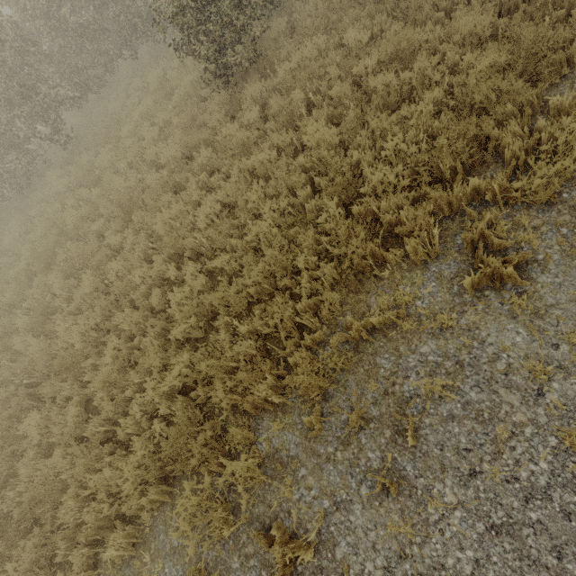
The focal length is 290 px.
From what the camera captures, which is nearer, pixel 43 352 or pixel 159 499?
pixel 159 499

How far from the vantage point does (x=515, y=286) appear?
10.5 feet

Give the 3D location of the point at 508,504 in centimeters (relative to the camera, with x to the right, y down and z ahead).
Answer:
(193, 189, 252)

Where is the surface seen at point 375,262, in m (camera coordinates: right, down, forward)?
(1.30, -0.38, 4.26)

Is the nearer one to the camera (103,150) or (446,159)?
(446,159)

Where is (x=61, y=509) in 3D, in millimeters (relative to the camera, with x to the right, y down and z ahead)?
(-3399, 3331, 4324)

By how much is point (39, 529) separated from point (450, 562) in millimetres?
5691

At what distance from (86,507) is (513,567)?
554 centimetres

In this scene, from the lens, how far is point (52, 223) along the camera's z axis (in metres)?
9.60

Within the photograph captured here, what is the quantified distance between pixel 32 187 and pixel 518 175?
55.2 feet

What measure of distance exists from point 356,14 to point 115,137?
28.6ft

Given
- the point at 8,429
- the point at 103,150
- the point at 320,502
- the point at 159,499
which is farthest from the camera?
the point at 103,150

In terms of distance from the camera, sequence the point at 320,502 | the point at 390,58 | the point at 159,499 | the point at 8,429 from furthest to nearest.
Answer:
1. the point at 8,429
2. the point at 390,58
3. the point at 159,499
4. the point at 320,502

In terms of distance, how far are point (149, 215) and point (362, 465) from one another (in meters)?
6.78

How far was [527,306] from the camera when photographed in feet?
10.1

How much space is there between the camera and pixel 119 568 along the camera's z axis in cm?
388

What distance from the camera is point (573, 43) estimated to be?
403 cm

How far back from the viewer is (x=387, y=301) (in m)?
3.70

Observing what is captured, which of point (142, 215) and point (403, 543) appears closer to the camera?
point (403, 543)

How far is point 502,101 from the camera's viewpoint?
4.21 m

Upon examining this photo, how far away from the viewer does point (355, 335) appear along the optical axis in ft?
11.9

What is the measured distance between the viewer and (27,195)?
1289 centimetres

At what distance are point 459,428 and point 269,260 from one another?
3149mm
